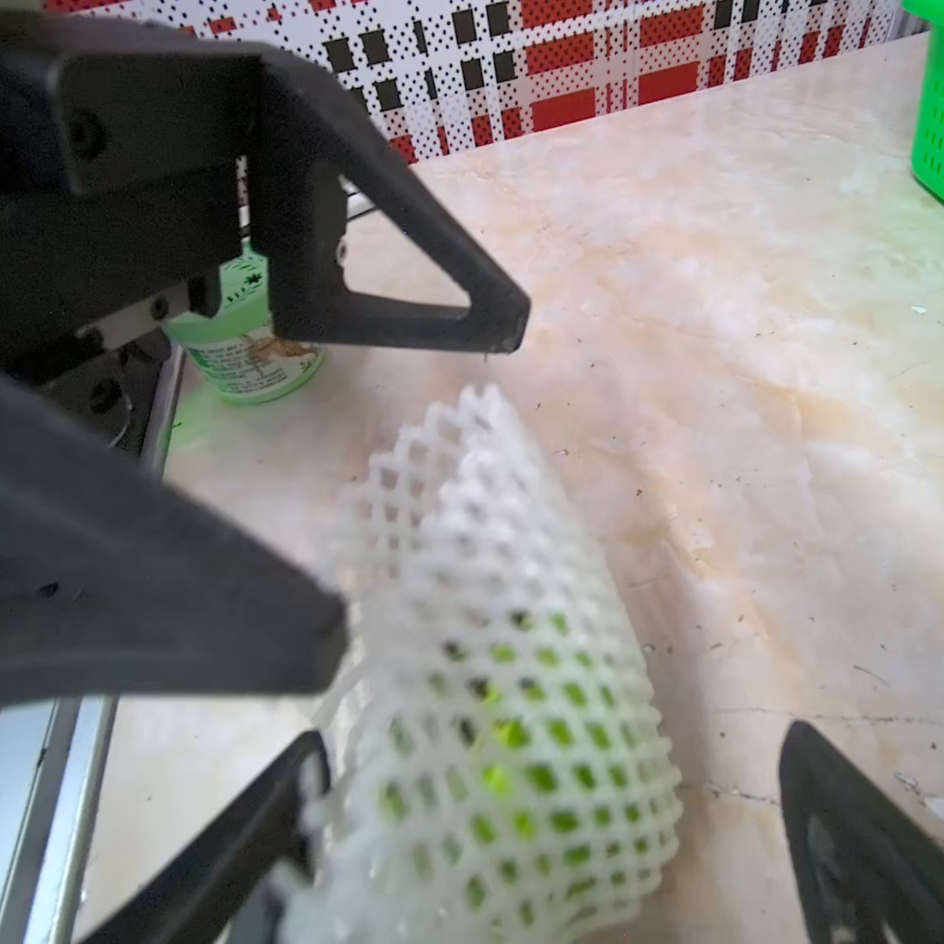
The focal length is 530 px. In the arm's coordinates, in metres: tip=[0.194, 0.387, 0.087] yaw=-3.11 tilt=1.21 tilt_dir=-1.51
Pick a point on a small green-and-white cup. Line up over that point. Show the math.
Small green-and-white cup: at (245, 359)
Where the gripper would land: (568, 848)
Offset right in the picture ≈ -0.155 m
Offset up in the picture ≈ 0.184 m
Picture right, in the arm's axes = (cos(yaw), sin(yaw)) = (cos(-3.11), sin(-3.11)) = (-1.000, -0.032)
Picture up, in the arm's axes = (-sin(yaw), cos(yaw)) = (0.032, -1.000)
Move = offset right · picture right + offset up · picture up = -0.155 · (-1.000, -0.032) + 0.184 · (0.032, -1.000) = (0.161, -0.179) m
Target = tip + move = (0.194, 0.387) + (0.161, -0.179) = (0.355, 0.208) m
Length of the move = √(0.161² + (-0.179)²) = 0.241 m
Lined up already (within 0.02 m)? 0.241 ≥ 0.02, so no
